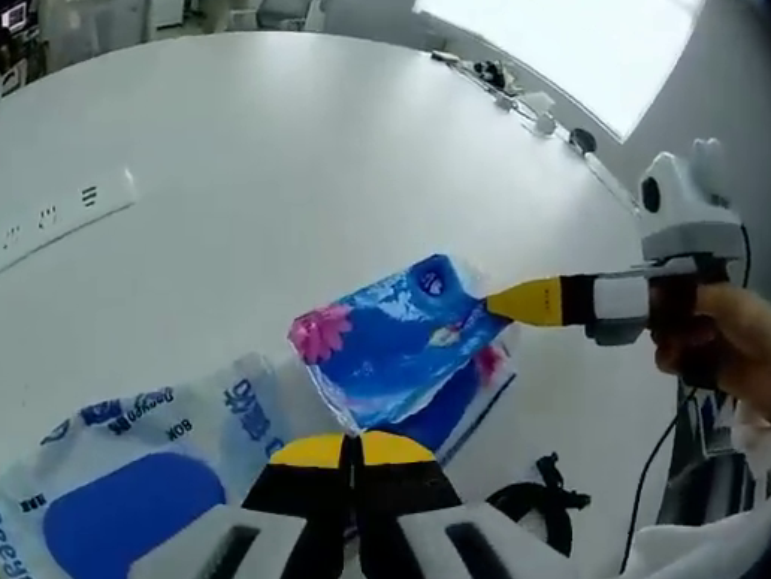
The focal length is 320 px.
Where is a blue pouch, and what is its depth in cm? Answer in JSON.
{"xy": [380, 350], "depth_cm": 15.1}
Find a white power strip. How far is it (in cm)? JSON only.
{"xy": [105, 193], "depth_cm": 18.9}
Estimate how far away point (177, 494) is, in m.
0.100
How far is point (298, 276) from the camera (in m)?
0.199
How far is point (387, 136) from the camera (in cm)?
35.0
